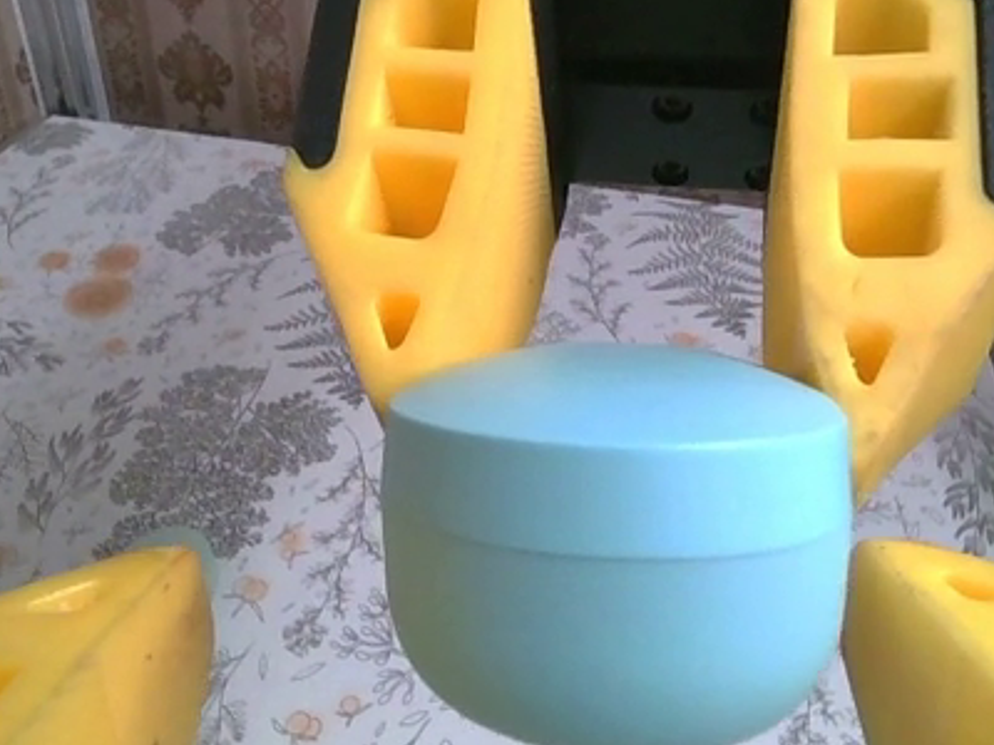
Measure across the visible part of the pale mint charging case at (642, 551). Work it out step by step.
Real size: about 3.6 cm
Edges: (386, 551), (848, 551)
Size in the image = 848 - 386 = 462 px
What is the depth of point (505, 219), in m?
0.12
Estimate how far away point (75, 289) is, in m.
0.60
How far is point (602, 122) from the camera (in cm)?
16.3
